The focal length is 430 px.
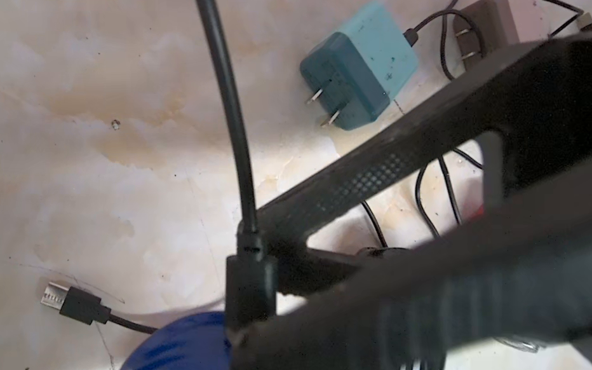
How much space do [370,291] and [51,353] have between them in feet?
0.460

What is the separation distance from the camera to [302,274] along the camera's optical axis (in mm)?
102

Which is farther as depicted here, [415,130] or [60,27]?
[60,27]

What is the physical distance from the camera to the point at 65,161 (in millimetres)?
153

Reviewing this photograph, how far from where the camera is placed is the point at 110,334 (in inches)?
6.15

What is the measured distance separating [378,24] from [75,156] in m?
0.148

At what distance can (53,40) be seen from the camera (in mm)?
154

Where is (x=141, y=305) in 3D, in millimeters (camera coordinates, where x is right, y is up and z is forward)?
(-62, -45, 163)

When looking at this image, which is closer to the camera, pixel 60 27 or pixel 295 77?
pixel 60 27

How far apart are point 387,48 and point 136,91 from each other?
11.9cm

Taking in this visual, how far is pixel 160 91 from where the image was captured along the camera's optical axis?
0.175m

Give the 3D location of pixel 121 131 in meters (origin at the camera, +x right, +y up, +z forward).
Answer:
(-0.072, 0.021, 0.165)

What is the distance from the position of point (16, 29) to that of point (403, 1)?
0.204m

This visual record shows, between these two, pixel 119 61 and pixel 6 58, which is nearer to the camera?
pixel 6 58

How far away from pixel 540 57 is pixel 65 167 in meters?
0.150

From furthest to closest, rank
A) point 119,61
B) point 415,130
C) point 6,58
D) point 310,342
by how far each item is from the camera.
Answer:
1. point 119,61
2. point 6,58
3. point 415,130
4. point 310,342

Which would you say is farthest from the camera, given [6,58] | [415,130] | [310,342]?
[6,58]

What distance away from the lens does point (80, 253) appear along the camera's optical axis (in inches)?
6.02

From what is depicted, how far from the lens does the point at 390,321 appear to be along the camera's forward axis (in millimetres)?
53

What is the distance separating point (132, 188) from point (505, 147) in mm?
129

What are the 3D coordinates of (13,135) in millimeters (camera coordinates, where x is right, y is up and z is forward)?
(-105, 17, 144)

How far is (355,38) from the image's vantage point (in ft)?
0.653

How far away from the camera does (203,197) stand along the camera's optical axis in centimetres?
18.1
